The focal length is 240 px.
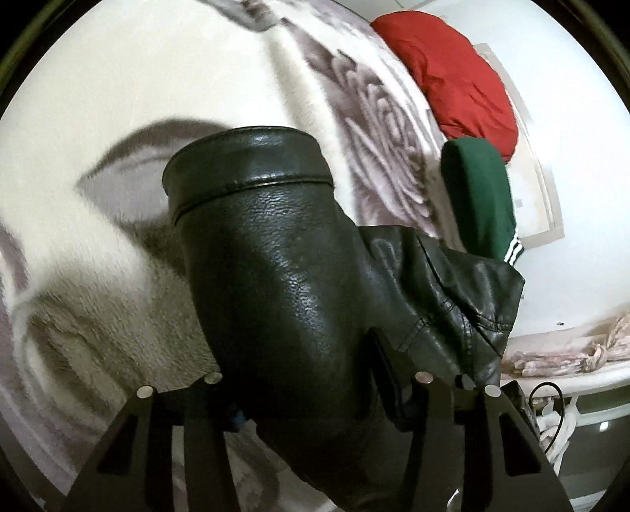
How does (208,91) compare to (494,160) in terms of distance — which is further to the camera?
(494,160)

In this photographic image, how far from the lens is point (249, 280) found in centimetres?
8.5

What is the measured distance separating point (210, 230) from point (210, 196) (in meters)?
0.013

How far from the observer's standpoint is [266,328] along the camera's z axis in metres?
0.086

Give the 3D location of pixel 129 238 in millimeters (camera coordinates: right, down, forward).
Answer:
(-106, -18, 113)

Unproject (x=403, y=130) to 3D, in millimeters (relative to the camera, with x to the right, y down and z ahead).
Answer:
(188, -281, 415)

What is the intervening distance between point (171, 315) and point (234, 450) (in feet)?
0.366

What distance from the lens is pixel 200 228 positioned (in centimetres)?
8.4

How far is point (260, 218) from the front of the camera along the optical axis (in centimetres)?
8.6

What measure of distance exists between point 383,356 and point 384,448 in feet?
0.161

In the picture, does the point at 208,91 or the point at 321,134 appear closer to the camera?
the point at 208,91

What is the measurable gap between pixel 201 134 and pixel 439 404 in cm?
20.7

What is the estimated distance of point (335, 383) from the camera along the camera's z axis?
0.092 meters

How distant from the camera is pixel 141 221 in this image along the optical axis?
0.118m

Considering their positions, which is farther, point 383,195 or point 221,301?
point 383,195

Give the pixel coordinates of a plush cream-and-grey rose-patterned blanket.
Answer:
(99, 99)

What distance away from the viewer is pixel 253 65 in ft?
0.627

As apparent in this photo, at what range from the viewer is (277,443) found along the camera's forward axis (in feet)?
0.314
